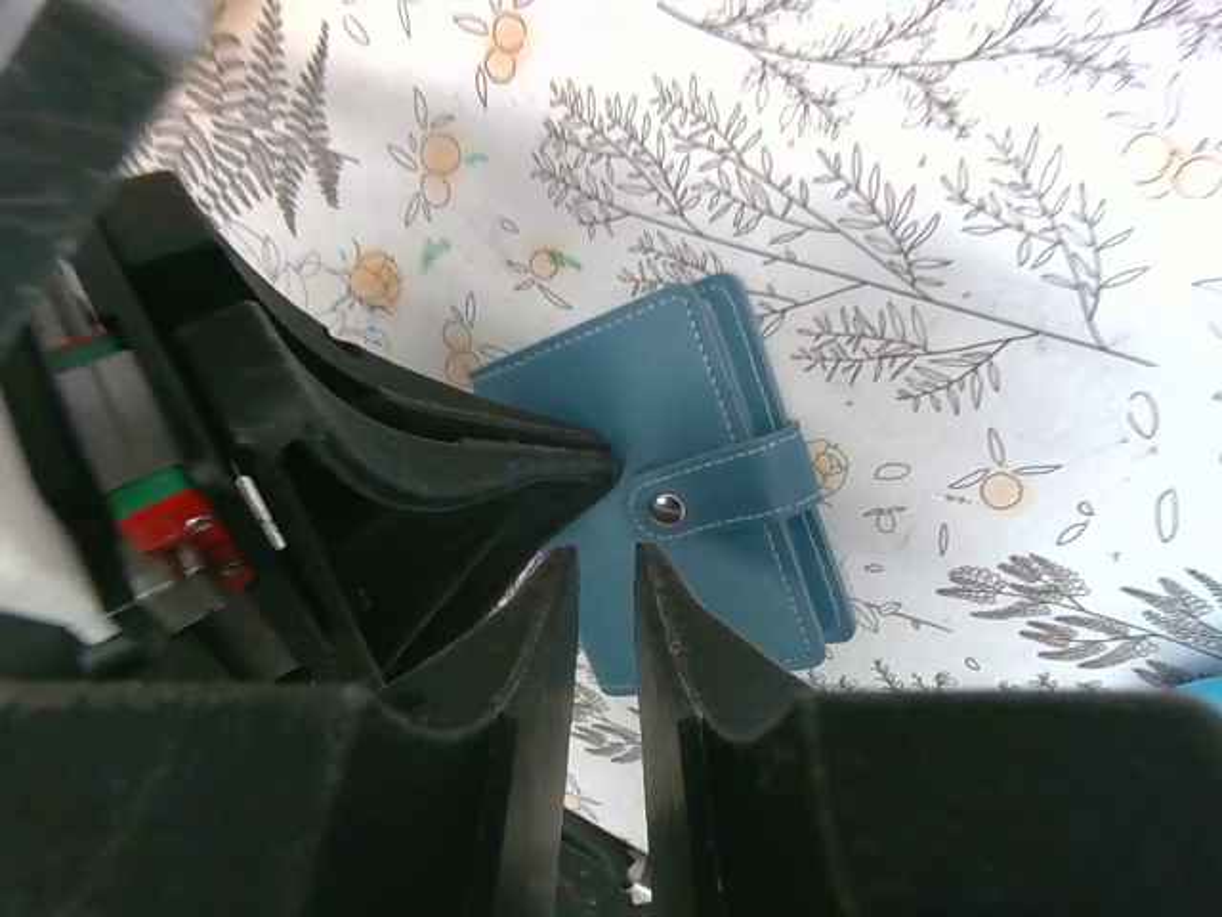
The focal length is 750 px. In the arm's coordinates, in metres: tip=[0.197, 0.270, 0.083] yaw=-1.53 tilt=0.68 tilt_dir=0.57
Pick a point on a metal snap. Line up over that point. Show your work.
Metal snap: pixel (669, 511)
Going straight down, the gripper lands at: (676, 494)
Offset right in the picture ≈ -0.002 m
Offset up in the picture ≈ -0.005 m
Picture right, in the arm's axes = (cos(yaw), sin(yaw)) = (cos(-1.53), sin(-1.53)) = (0.041, -0.999)
Picture up, in the arm's axes = (-sin(yaw), cos(yaw)) = (0.999, 0.041)
Move = offset right × picture right + offset up × picture up = -0.002 × (0.041, -0.999) + (-0.005) × (0.999, 0.041) = (-0.005, 0.002) m
Target = tip + move = (0.197, 0.270) + (-0.005, 0.002) = (0.192, 0.272) m
Length of the move = √((-0.005)² + 0.002²) = 0.005 m
Lined up already (within 0.02 m)? 0.005 < 0.02, so yes
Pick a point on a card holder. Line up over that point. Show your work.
Card holder: pixel (669, 373)
Going straight down, the gripper lands at: (676, 494)
Offset right in the picture ≈ -0.004 m
Offset up in the picture ≈ 0.030 m
Picture right, in the arm's axes = (cos(yaw), sin(yaw)) = (cos(-1.53), sin(-1.53)) = (0.041, -0.999)
Picture up, in the arm's axes = (-sin(yaw), cos(yaw)) = (0.999, 0.041)
Move = offset right × picture right + offset up × picture up = -0.004 × (0.041, -0.999) + 0.030 × (0.999, 0.041) = (0.030, 0.005) m
Target = tip + move = (0.197, 0.270) + (0.030, 0.005) = (0.227, 0.275) m
Length of the move = √(0.030² + 0.005²) = 0.030 m
Lined up already (within 0.02 m)? 0.030 ≥ 0.02, so no
